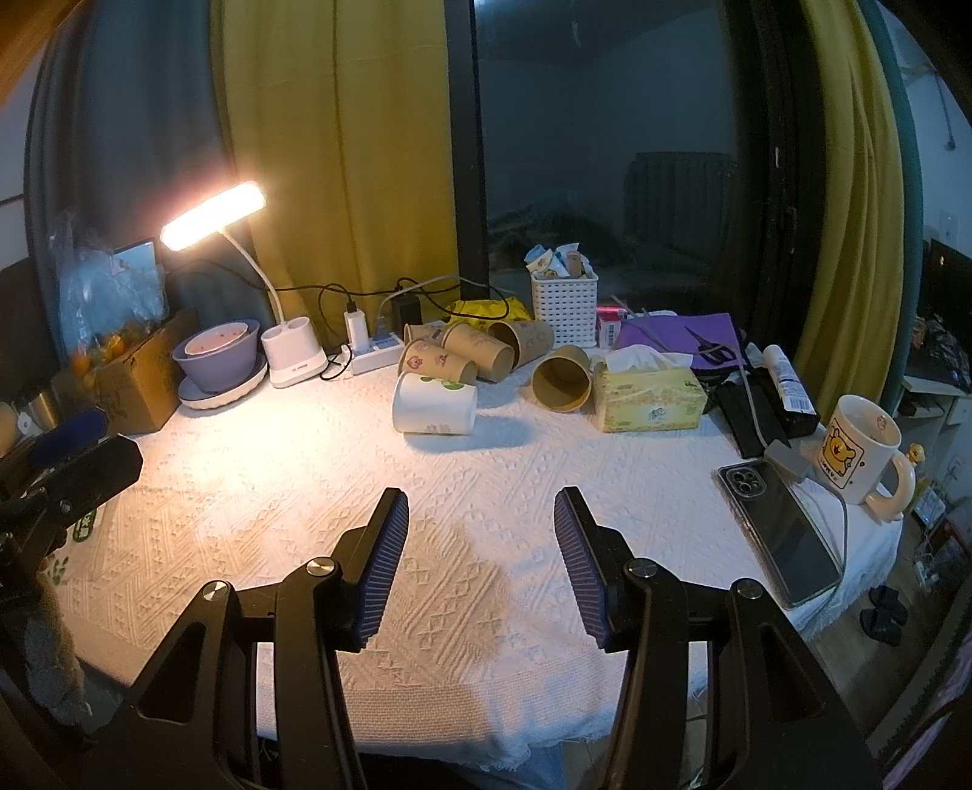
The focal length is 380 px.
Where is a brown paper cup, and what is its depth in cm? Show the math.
Location: (423, 358)
Opposite edges: (402, 355), (475, 366)
Apparent size = √((475 - 402)² + (366 - 355)²) = 74 px
Actual size ≈ 9.4 cm
Distance = focal length × actual size / apparent size = 380 × 9.4 / 74 = 48.3 cm
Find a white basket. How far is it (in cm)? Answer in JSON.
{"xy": [562, 302], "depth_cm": 54.9}
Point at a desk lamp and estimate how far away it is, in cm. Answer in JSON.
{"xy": [295, 355], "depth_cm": 56.9}
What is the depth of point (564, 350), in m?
0.44
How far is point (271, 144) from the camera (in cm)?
40.1
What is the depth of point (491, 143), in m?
0.56
